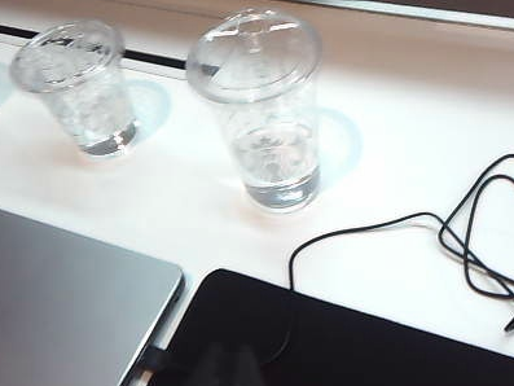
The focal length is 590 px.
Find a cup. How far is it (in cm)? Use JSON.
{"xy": [253, 66], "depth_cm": 40.3}
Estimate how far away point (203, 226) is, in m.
0.496
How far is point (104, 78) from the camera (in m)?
0.503
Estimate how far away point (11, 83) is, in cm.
67.3
